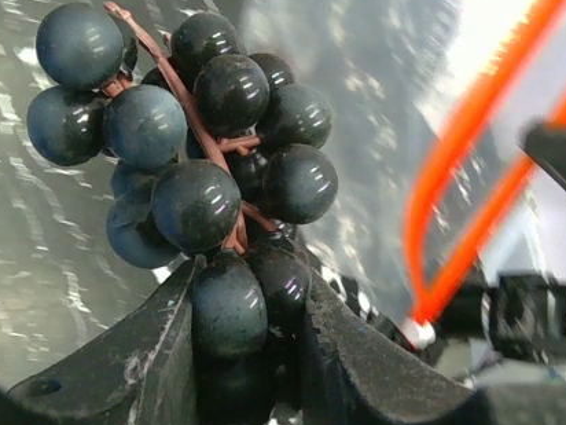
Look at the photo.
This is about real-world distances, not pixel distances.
[INFO] Euclidean distance the point at x=300, y=58 to the point at x=0, y=88: 265 mm
[INFO] depth separation the point at x=151, y=348 to the point at x=0, y=88: 242 mm
[INFO] proximity winner the point at x=561, y=242 vs the point at x=300, y=58: the point at x=300, y=58
[INFO] the point at x=383, y=330 distance from viewpoint: 594 mm
[INFO] the point at x=151, y=251 distance from lens: 136 mm
